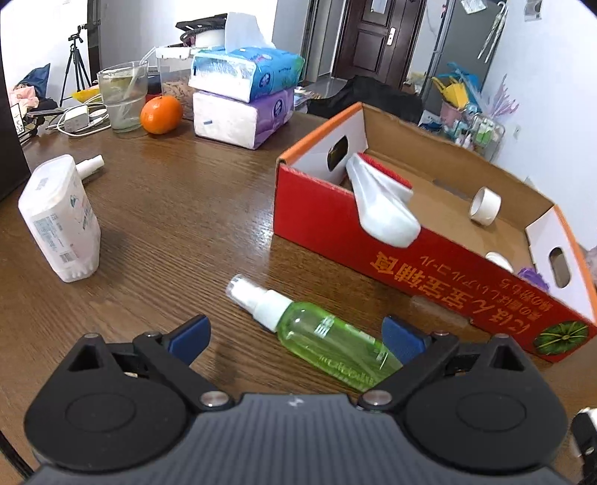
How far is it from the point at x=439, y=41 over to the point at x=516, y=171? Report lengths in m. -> 1.693 metres
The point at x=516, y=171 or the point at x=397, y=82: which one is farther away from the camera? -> the point at x=397, y=82
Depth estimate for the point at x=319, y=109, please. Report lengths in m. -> 1.372 metres
